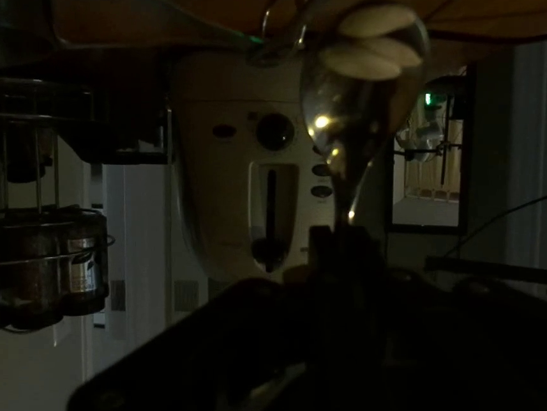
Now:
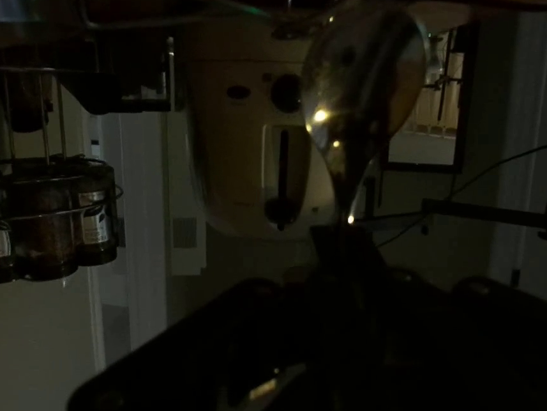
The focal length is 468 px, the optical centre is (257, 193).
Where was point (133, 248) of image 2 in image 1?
[133, 313]
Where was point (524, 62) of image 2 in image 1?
[520, 127]
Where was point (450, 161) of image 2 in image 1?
[455, 223]
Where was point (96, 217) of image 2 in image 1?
[85, 265]
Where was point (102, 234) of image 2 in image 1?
[90, 283]
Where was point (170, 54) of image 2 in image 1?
[168, 110]
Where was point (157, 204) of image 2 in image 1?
[158, 267]
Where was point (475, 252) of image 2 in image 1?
hidden
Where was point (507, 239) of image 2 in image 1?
hidden
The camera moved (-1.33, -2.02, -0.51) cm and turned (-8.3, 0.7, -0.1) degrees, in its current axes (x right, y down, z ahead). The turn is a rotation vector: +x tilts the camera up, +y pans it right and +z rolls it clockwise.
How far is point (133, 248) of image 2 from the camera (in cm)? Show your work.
In image 1: (133, 313)
Lens distortion: small
With the camera's turn undone = (133, 313) rotated by (8.3, -0.7, 0.1) degrees = (130, 243)
Shift in y = 243 − 248 = -5 px, too small to triangulate
Estimated depth ≈ 179.6 cm
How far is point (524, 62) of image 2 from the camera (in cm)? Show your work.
In image 1: (520, 127)
Lens distortion: small
With the camera's turn undone = (520, 127) rotated by (8.3, -0.7, 0.1) degrees = (521, 57)
Shift in y = 57 − 62 = -5 px, too small to triangulate
Estimated depth ≈ 204.4 cm
